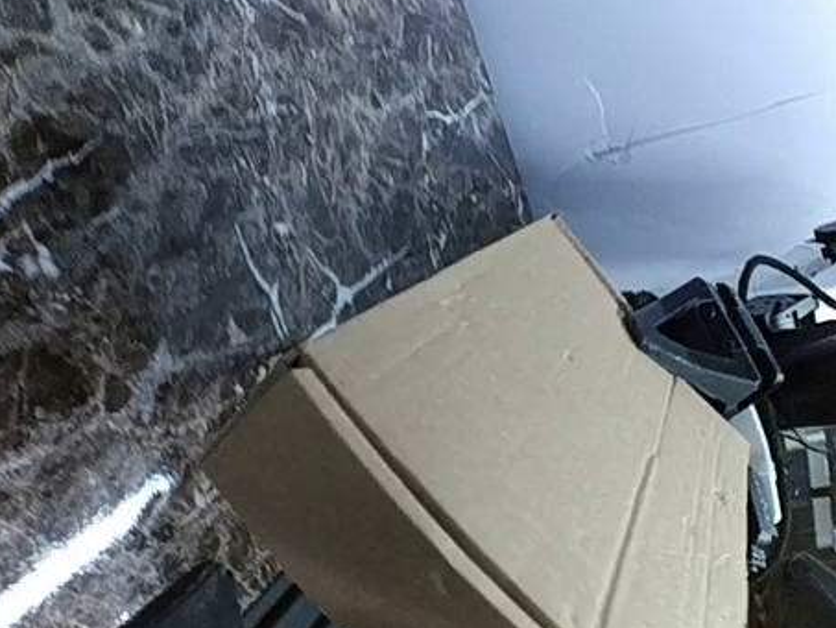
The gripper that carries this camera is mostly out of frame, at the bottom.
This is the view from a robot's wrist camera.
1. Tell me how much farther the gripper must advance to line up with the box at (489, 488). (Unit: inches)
Approx. 1.7 in.
